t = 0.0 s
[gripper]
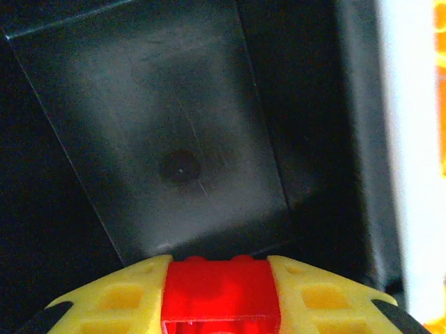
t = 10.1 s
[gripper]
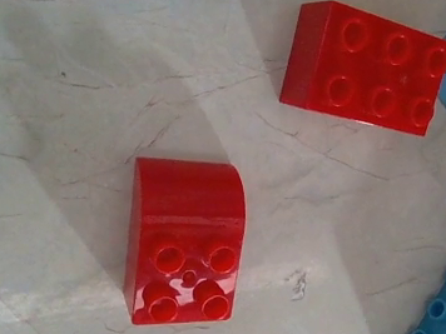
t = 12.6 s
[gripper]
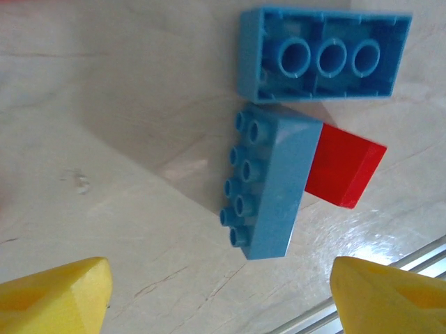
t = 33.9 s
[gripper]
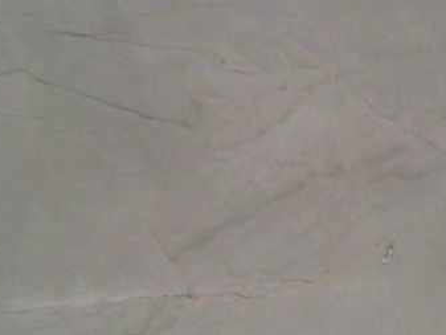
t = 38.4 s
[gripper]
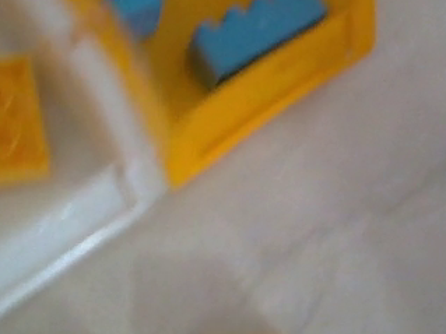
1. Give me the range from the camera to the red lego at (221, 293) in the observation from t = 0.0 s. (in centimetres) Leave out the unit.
7.0
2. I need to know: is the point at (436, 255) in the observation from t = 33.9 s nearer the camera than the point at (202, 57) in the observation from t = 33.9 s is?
no
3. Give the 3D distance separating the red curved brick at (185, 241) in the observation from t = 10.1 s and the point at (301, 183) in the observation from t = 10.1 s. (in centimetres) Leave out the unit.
5.2
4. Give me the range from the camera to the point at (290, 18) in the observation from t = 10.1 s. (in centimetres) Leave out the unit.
16.0
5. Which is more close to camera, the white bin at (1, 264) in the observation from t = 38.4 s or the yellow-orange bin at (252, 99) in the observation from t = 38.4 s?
white bin
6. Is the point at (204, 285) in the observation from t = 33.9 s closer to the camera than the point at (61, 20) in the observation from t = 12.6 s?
no
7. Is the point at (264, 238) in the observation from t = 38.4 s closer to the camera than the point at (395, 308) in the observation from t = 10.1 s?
no
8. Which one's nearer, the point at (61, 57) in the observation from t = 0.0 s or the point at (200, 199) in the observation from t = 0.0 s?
point at (61, 57) in the observation from t = 0.0 s
